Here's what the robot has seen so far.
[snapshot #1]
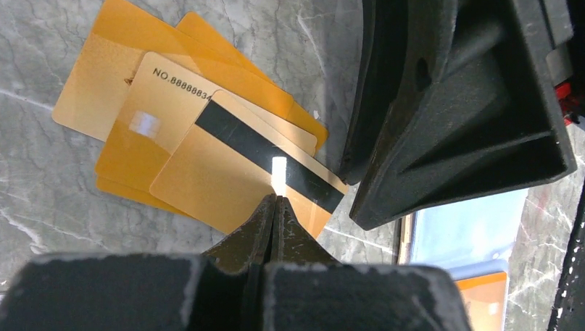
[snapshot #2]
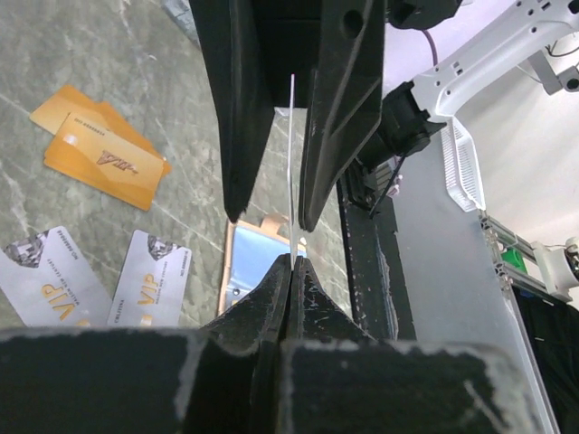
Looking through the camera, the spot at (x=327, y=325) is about 8.2 centimetres away.
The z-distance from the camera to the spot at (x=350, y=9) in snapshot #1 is 15.5 centimetres.
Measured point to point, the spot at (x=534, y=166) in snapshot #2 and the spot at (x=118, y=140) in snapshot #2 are 179.4 centimetres apart.
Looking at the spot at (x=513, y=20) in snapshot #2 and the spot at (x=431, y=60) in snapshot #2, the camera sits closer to the spot at (x=513, y=20) in snapshot #2.
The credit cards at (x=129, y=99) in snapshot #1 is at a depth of 12.5 centimetres.
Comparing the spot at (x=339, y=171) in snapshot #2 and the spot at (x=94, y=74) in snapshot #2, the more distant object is the spot at (x=94, y=74) in snapshot #2.
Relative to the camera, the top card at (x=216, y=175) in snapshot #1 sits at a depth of 14.3 centimetres.
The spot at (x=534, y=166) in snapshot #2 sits 165.4 centimetres from the camera.
